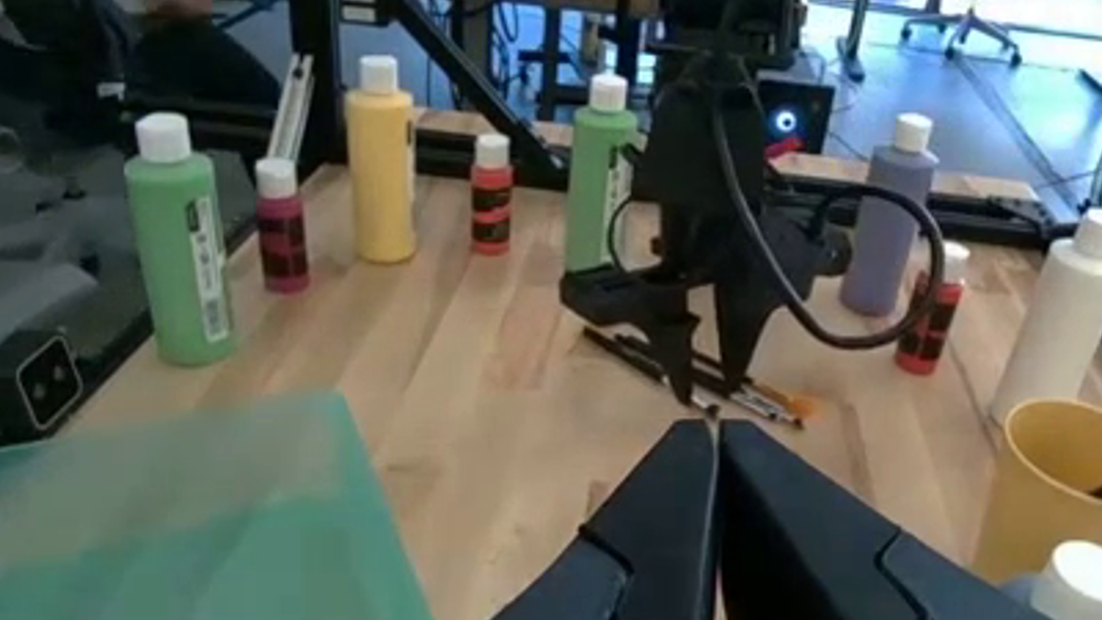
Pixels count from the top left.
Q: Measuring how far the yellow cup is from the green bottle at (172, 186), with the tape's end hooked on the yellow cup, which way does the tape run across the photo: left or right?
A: left
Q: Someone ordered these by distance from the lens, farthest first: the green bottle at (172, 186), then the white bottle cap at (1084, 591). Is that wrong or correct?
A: correct
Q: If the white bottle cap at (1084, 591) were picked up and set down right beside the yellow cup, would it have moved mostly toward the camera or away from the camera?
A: away from the camera
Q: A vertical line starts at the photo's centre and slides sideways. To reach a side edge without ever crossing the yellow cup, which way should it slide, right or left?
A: left
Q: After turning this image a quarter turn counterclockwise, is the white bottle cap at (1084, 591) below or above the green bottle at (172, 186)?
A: above
